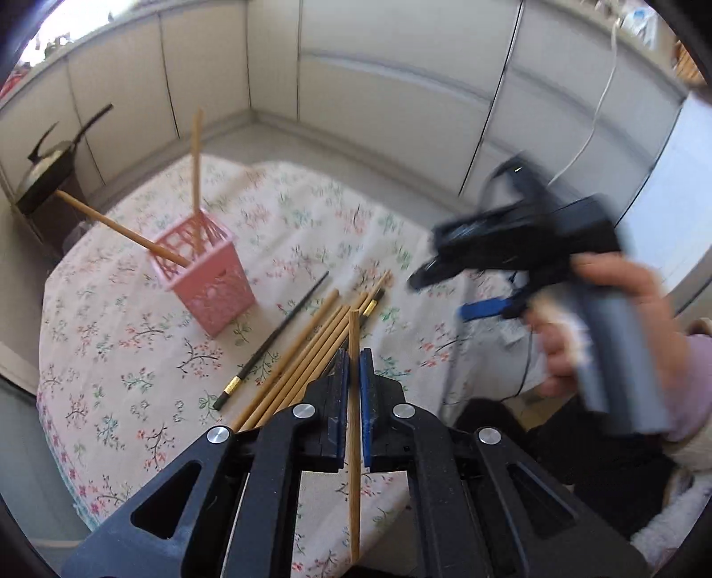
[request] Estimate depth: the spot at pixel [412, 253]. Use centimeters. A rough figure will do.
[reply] 36 cm
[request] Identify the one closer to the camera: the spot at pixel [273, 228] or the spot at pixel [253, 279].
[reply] the spot at pixel [253, 279]
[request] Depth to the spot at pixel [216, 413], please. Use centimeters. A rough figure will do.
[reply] 22 cm
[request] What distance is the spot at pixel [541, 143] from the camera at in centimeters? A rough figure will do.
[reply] 48 cm
